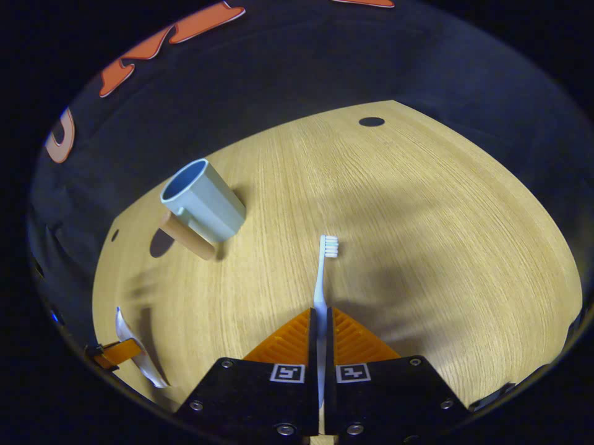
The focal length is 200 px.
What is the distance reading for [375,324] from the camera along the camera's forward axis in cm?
13.6

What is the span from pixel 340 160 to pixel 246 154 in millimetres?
222

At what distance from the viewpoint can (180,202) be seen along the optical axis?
19.4 cm

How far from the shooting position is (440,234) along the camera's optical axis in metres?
0.160

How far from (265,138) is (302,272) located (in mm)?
368

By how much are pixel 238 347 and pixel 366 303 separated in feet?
0.460

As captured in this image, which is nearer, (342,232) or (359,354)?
(359,354)

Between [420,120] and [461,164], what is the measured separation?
0.174 metres

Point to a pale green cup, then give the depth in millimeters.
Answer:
(203, 201), 211 millimeters

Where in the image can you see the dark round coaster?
(161, 243)

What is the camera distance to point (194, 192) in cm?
19.5

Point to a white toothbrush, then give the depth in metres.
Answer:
(320, 295), 0.148 metres

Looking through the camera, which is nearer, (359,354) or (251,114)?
(359,354)

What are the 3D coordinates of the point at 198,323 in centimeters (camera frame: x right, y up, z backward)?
(-12.4, -13.7, -19.1)

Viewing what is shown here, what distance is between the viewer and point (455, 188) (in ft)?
0.599

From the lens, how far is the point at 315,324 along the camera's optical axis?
118mm

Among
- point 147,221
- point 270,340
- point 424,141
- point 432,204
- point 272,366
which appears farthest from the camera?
point 147,221

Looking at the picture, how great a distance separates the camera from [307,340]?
98 millimetres

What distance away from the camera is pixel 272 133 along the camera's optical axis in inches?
16.80

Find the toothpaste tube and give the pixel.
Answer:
(147, 366)

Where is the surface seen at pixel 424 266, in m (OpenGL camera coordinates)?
(0.115, -0.046, -0.150)
